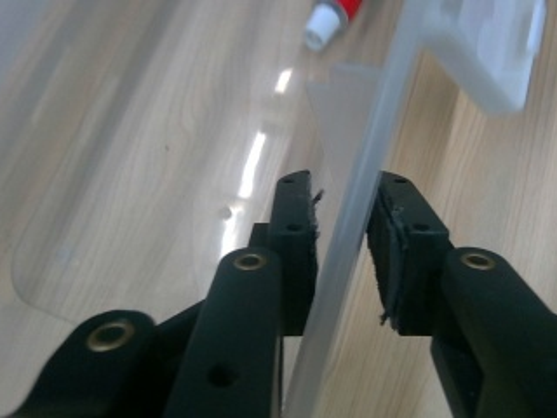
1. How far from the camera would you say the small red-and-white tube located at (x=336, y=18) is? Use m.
The camera is 0.187m from the small red-and-white tube located at (x=336, y=18).
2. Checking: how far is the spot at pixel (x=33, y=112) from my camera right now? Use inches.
9.3in, roughly.
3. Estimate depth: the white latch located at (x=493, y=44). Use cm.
About 11.6cm.
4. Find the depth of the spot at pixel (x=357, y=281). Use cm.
About 16.3cm from the camera.
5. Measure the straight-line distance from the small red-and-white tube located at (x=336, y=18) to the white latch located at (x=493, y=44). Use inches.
About 3.6in, straight-line.
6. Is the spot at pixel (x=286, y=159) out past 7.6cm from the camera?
Yes
